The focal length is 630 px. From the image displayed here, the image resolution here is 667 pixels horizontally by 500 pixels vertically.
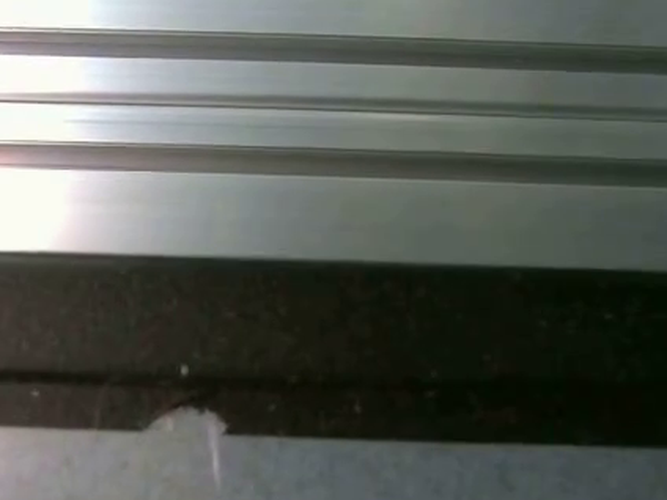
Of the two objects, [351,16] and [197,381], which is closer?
[197,381]

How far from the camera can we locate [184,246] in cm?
22.1

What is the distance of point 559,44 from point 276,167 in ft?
0.360

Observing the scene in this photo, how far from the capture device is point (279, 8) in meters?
0.228

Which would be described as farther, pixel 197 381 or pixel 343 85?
pixel 343 85

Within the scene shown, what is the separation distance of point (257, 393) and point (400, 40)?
0.683 ft

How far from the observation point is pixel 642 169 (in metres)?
0.232

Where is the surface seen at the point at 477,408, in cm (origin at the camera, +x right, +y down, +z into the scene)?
(1.0, 1.1, 4.2)

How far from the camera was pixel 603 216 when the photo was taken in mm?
230

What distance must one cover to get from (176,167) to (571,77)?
0.144m

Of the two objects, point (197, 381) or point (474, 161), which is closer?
point (197, 381)

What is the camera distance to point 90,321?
0.131 feet

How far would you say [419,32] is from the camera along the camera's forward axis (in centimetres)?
23.0

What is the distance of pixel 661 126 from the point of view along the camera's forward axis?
23.3 cm

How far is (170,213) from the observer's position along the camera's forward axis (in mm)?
221

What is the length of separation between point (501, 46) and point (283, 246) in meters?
0.104

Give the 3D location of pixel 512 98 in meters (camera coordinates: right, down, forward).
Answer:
(0.063, -0.053, 0.232)

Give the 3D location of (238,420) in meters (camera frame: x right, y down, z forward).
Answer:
(-0.006, 0.011, 0.041)

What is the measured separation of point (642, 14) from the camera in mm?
236

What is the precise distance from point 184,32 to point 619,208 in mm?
166

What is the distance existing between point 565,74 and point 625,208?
52 mm
